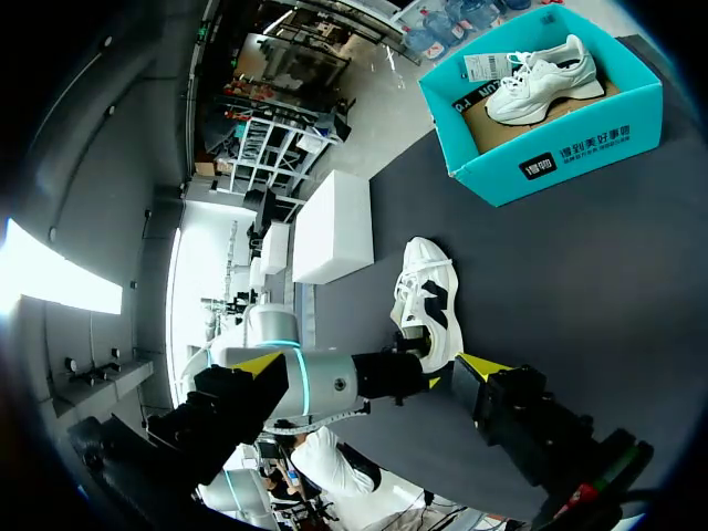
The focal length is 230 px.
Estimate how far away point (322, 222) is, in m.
0.713
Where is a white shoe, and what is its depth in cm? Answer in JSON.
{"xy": [426, 284], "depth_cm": 44.3}
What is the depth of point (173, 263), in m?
3.401
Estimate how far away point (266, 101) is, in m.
2.261
